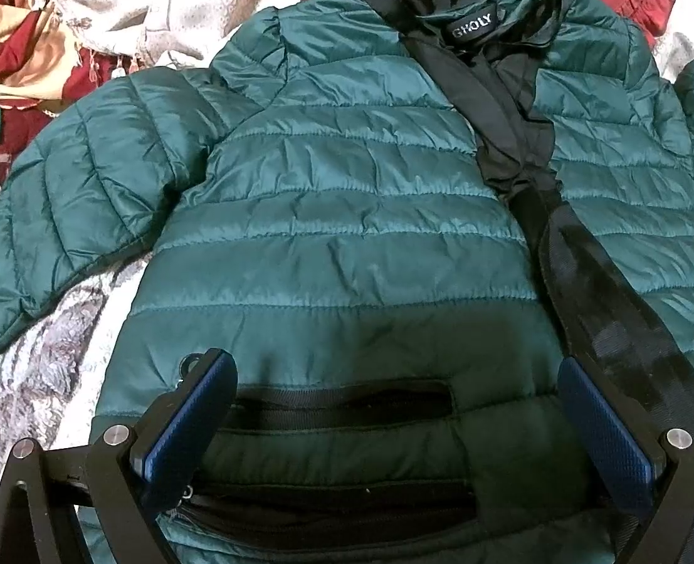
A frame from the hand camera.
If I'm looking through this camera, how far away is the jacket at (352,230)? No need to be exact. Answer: Around 20 centimetres.
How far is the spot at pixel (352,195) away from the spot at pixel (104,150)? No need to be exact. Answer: Around 18 centimetres.
